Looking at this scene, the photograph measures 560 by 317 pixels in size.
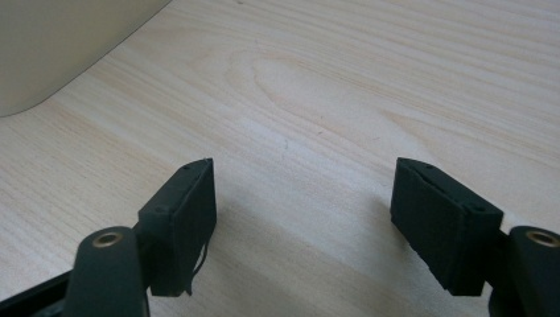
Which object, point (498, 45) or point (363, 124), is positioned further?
point (498, 45)

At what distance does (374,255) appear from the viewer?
0.426ft

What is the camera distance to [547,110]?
0.542 feet

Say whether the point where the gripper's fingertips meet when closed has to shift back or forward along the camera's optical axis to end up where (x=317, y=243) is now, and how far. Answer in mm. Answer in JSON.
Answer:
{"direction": "forward", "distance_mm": 21}

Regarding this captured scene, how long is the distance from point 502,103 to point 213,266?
186mm

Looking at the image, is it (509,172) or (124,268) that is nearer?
(124,268)

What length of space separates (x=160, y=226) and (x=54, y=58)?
0.588 ft

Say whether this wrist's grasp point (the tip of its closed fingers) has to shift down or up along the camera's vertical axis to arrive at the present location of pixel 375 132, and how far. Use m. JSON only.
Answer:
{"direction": "up", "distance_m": 0.021}

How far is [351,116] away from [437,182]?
0.093m

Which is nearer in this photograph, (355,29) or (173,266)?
(173,266)

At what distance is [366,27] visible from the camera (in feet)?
0.688

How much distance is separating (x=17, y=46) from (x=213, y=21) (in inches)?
4.77

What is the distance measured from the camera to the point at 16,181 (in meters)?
0.158

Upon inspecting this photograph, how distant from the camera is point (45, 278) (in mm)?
132

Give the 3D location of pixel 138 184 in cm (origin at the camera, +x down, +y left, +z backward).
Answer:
(1.4, 7.6, -15.4)

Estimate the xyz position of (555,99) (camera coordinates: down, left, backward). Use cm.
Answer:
(-3.5, -16.3, -16.9)

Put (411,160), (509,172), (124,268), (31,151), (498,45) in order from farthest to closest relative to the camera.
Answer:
1. (498,45)
2. (31,151)
3. (509,172)
4. (411,160)
5. (124,268)

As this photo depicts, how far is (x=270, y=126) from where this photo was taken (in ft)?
0.554

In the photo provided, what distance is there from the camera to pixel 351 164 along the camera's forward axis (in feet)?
0.504

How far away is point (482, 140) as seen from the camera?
15.7 centimetres

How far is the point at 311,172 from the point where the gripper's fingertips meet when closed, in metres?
0.041

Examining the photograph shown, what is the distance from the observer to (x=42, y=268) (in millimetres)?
134

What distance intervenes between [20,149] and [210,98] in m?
0.116

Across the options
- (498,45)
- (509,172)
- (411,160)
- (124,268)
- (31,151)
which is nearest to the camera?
(124,268)

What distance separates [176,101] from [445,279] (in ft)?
0.549

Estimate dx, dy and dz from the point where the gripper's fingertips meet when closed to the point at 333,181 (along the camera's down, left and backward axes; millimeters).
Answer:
(6, -19, -37)

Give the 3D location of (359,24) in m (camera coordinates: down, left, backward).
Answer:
(-0.099, -0.059, -0.211)
